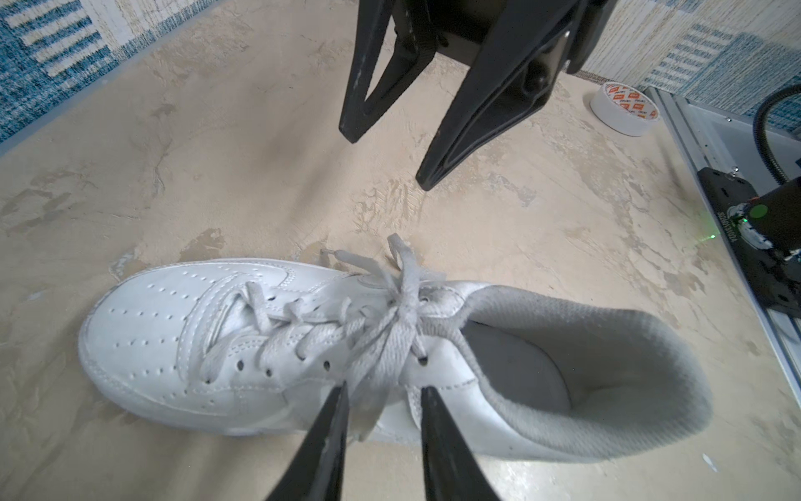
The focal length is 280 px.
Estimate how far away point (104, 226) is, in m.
0.215
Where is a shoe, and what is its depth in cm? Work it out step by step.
Location: (221, 345)
Edge pixels: (89, 315), (699, 367)
Apparent span = sqrt((699 - 89)**2 + (367 - 315)**2) = 612 px
True span ~ 26.8 cm
Depth = focal length * true span / apparent span = 280 * 26.8 / 612 = 12.3 cm
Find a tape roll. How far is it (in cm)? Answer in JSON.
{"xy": [618, 115], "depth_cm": 40.4}
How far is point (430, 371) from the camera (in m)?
0.101
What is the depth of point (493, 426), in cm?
10.5
